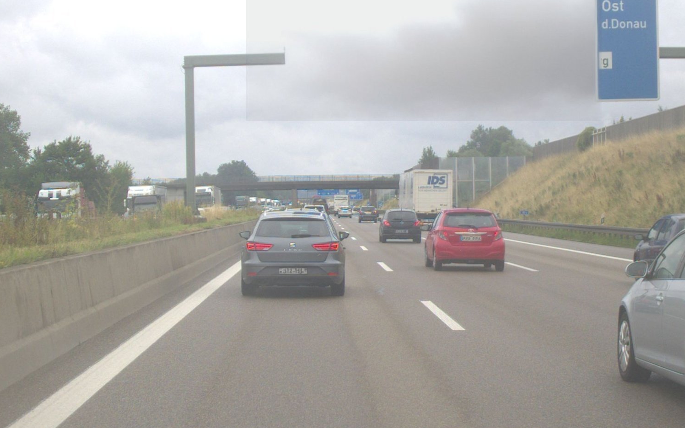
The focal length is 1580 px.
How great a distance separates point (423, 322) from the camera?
67.2 ft

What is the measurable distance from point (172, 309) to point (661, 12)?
138 ft

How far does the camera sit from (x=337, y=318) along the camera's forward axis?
21.2 meters

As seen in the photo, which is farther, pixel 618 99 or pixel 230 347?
pixel 618 99

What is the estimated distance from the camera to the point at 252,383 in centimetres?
1352

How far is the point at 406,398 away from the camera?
494 inches

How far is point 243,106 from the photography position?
60689 mm

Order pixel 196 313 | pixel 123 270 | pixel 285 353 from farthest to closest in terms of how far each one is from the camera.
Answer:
pixel 196 313, pixel 123 270, pixel 285 353

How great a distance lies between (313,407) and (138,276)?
33.1ft

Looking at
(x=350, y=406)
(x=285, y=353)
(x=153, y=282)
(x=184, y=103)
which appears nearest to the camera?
(x=350, y=406)

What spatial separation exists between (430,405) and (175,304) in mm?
12127

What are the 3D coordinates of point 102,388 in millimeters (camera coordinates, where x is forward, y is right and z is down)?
(12994, -1986, 1432)

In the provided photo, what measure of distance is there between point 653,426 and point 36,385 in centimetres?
517

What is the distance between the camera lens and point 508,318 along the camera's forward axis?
2152 centimetres

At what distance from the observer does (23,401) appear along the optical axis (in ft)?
39.8

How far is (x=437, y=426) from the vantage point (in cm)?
1111

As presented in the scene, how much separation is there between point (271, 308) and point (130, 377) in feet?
31.2

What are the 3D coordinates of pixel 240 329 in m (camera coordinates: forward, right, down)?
(19.27, -1.24, 1.40)

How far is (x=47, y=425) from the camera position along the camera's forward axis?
1085cm

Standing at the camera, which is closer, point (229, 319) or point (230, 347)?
point (230, 347)

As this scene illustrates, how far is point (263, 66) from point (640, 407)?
163 feet

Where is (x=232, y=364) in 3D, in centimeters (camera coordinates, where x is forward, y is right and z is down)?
(1509, -105, 143)

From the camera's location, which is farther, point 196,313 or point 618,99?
point 618,99
